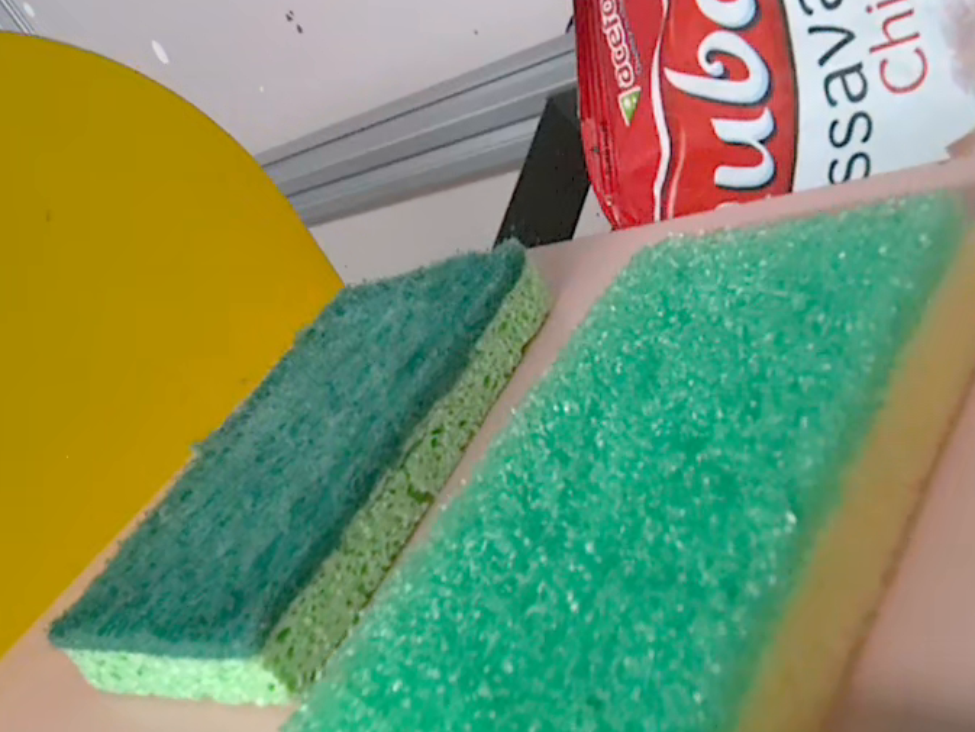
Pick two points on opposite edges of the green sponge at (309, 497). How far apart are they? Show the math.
Physical size ≈ 12.1 cm
Opposite edges: (146, 693), (518, 249)
Size in pixels = sqrt((518 - 146)^2 + (693 - 249)^2) = 579 px
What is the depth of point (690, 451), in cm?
14.3
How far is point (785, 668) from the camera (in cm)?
11.7
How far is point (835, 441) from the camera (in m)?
0.132
